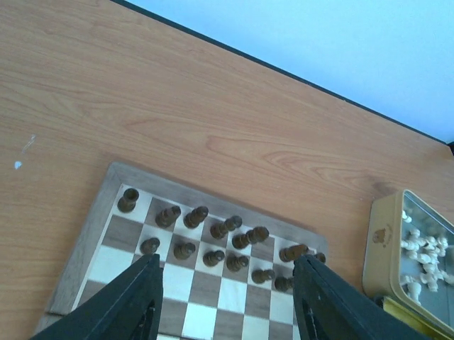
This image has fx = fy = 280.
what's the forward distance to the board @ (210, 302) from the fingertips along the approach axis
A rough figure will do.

0.12 m.

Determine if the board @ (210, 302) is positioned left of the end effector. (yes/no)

Yes.

